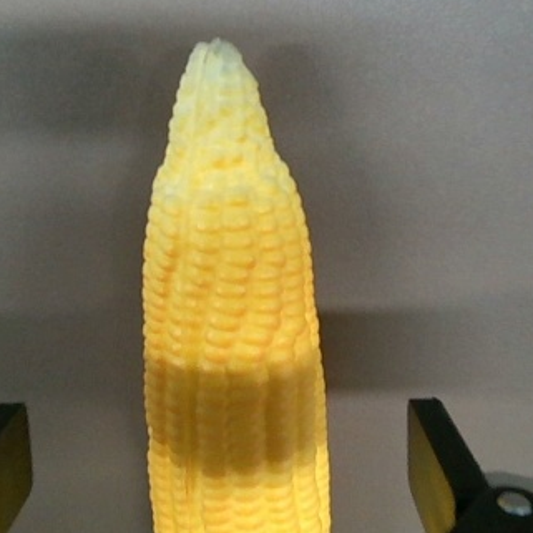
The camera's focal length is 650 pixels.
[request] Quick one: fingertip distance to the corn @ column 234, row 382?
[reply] Approx. 2.0 centimeters.
